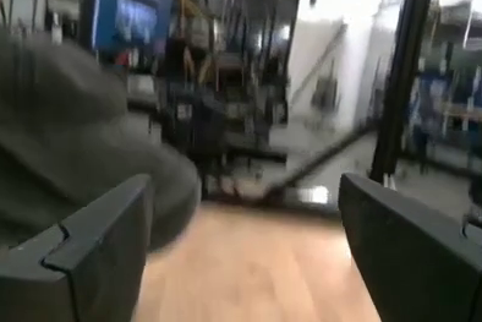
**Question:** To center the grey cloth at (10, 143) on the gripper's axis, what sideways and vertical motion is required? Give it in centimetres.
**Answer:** left 13.6 cm / down 4.6 cm

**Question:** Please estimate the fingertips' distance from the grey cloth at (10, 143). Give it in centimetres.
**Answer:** about 19.5 cm

